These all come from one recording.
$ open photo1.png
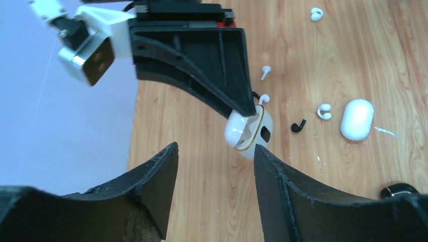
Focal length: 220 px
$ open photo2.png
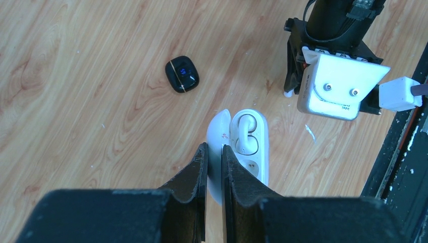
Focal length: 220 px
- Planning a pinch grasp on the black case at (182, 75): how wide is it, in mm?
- 45mm
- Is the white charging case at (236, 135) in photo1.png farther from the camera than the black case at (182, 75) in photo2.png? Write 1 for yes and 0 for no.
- 0
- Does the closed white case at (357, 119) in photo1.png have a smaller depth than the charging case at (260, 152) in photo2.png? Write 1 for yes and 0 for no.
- 0
